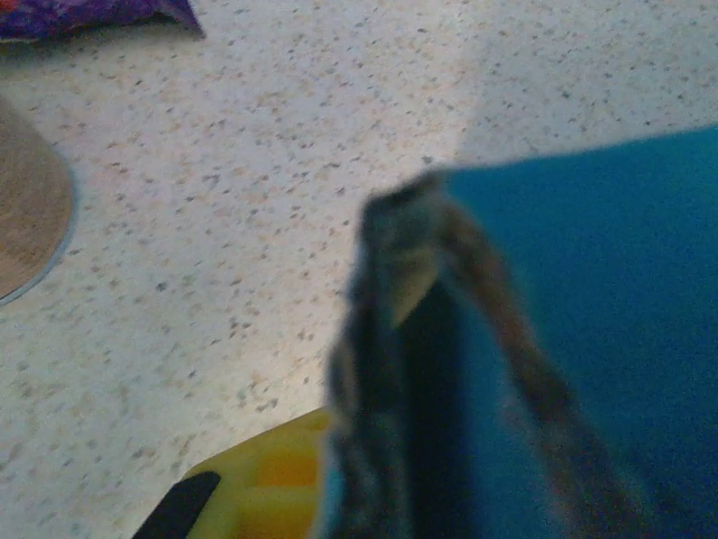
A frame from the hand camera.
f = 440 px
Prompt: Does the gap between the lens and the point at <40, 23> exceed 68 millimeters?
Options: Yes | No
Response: Yes

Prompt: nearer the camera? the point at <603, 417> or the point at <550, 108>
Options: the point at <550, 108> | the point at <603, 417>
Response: the point at <603, 417>

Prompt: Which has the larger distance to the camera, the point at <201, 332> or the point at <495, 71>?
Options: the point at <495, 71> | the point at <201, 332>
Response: the point at <495, 71>

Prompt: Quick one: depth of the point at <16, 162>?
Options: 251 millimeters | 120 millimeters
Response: 120 millimeters

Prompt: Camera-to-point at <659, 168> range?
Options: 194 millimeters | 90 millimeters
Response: 194 millimeters

